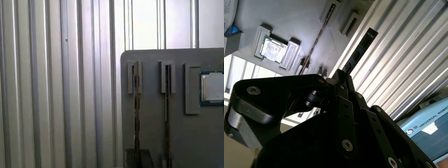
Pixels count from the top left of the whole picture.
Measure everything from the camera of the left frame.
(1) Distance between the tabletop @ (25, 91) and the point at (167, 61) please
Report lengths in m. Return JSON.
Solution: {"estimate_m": 0.176}
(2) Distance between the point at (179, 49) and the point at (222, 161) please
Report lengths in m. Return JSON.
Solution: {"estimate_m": 0.141}
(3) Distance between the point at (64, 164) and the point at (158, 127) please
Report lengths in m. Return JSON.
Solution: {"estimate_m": 0.126}
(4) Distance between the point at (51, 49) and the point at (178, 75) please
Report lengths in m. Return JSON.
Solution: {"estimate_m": 0.156}
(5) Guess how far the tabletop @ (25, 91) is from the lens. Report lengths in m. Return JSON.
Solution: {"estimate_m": 0.278}
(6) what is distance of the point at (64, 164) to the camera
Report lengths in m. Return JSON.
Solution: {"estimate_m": 0.275}
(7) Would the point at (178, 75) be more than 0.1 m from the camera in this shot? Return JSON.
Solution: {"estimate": true}
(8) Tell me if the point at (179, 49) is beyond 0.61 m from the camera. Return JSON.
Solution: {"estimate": false}
